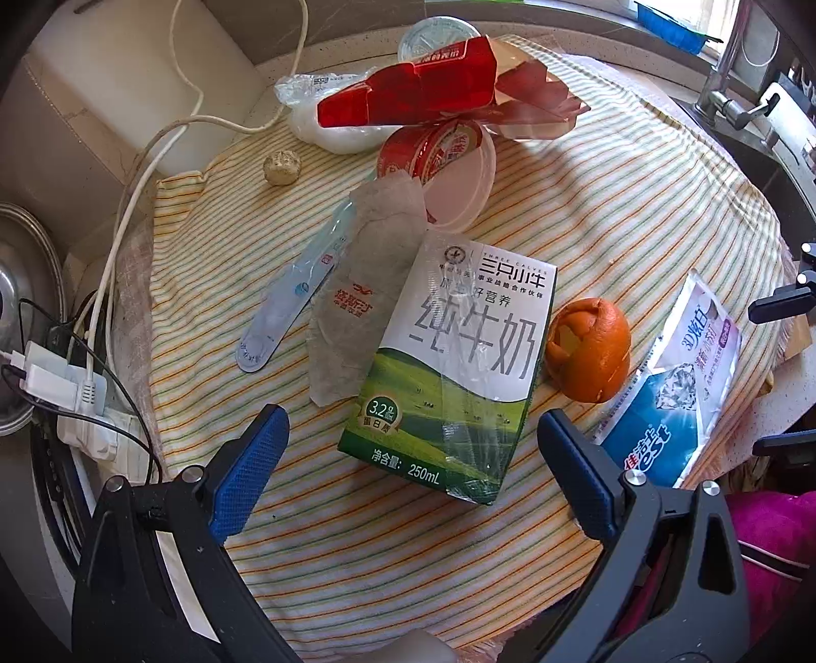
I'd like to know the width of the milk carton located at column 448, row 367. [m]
Approx. 0.063 meters
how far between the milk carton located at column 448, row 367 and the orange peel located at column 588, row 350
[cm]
Approx. 5.8 centimeters
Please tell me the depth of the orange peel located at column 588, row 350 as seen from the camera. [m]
Approx. 0.112 meters
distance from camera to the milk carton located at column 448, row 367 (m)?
Approx. 0.120 meters
